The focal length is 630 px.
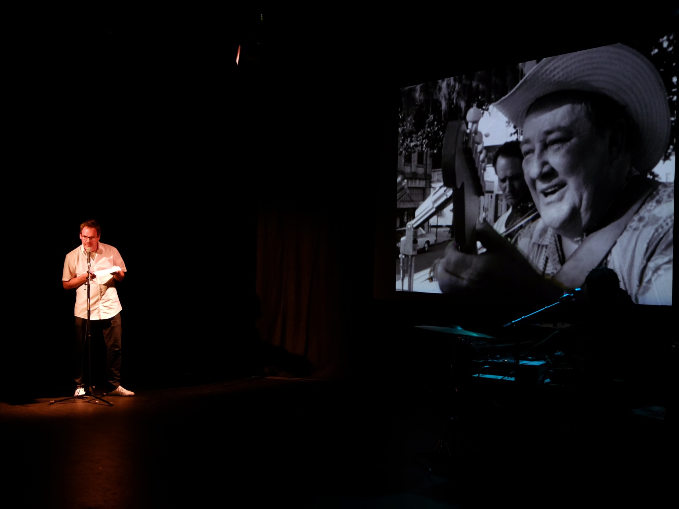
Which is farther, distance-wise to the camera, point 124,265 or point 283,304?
point 283,304

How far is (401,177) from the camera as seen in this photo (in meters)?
6.10

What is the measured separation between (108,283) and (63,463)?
2087 mm

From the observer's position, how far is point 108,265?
5.59 metres

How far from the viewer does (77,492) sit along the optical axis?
3324 millimetres

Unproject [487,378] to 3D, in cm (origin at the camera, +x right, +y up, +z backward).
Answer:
(92, -78, -393)

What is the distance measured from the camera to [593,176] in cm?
474

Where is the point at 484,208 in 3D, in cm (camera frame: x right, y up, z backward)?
(125, 40, -544)

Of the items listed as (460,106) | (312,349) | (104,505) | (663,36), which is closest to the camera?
(104,505)

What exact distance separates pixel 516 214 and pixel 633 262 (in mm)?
1013

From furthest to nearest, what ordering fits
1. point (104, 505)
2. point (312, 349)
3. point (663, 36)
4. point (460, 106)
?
point (312, 349)
point (460, 106)
point (663, 36)
point (104, 505)

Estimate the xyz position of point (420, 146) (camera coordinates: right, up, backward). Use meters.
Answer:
(0.76, 1.02, -5.92)

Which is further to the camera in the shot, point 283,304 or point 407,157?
point 283,304

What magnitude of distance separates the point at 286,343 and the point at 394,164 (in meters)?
2.41

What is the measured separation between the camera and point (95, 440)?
14.1ft

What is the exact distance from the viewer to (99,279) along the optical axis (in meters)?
5.45

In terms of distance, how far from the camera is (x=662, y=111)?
176 inches

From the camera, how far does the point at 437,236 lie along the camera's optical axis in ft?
18.9

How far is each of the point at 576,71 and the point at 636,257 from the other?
1.51m

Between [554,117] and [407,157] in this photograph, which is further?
[407,157]

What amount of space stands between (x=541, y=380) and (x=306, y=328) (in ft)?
11.6

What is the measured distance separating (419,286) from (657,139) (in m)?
2.36

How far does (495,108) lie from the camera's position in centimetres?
537
